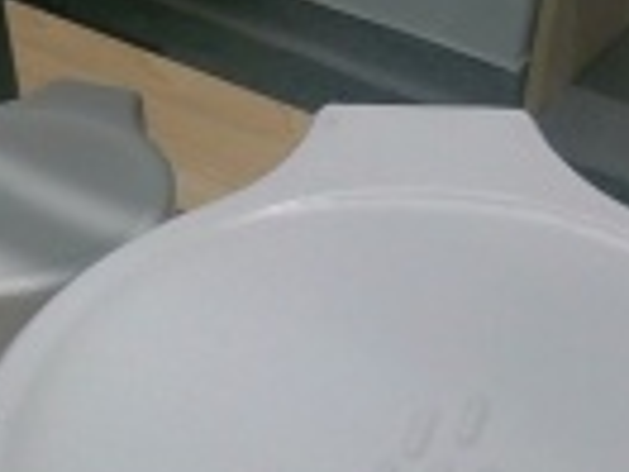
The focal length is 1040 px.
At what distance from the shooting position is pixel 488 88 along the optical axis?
1849mm

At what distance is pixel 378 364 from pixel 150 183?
110mm

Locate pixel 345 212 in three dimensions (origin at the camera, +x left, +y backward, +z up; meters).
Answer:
(-0.003, -0.093, 0.002)

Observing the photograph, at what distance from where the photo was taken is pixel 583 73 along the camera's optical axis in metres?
1.972

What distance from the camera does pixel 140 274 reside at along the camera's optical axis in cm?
8.7

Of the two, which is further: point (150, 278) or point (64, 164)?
point (64, 164)

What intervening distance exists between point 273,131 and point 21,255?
345 millimetres

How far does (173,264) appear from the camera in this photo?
0.289ft

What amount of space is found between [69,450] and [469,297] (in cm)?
3.4

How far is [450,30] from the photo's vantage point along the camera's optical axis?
1.897 m

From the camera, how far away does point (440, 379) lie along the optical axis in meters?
0.078

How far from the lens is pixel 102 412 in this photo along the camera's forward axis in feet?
0.246

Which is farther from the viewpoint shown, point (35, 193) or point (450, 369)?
point (35, 193)

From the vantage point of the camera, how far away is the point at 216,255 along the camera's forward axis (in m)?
0.089

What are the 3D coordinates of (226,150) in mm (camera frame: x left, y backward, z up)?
(41, -492, 39)

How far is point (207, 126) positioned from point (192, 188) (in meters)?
0.054

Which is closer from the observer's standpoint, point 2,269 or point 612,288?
point 612,288

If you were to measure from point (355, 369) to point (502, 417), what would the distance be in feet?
0.038

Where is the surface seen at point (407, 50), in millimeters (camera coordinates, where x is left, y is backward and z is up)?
(-169, -1950, 334)

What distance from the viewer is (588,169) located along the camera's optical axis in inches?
67.33
